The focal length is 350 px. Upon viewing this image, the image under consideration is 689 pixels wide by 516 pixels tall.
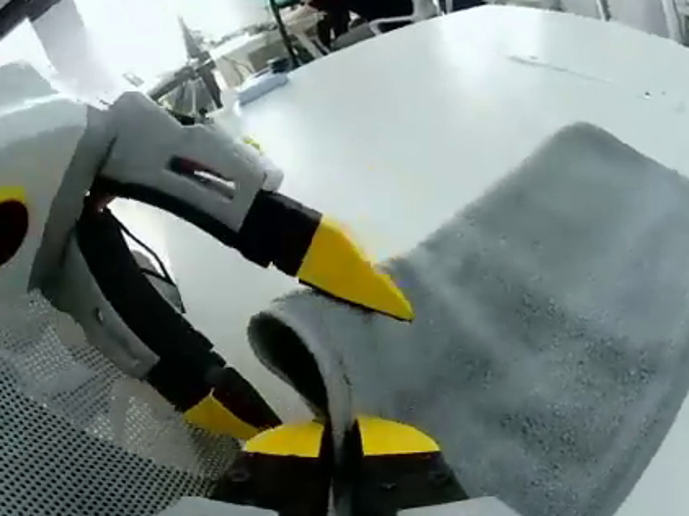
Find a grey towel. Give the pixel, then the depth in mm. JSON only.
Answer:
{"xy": [557, 325], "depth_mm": 157}

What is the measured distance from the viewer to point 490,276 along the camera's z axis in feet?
0.628

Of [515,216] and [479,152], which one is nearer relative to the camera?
[515,216]

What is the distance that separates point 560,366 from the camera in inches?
5.68

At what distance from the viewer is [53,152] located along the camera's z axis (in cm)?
6.6

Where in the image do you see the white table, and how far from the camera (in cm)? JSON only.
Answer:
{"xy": [443, 95], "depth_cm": 40.1}

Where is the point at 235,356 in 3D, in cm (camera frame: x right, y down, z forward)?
(-7.2, 6.6, 21.6)

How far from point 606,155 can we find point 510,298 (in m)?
0.173

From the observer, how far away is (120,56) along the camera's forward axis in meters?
2.946

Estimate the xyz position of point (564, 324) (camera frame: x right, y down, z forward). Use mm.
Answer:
(118, 35, 157)

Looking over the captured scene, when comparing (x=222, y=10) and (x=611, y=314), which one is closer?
(x=611, y=314)

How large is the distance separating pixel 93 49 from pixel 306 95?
4.180 m

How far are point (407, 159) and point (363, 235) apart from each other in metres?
0.105

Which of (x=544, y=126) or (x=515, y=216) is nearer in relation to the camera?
(x=515, y=216)

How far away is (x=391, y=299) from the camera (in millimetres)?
137

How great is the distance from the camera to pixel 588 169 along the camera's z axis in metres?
0.219

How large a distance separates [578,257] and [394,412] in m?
0.143

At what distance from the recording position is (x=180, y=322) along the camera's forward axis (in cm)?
12.1

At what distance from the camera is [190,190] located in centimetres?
10.8
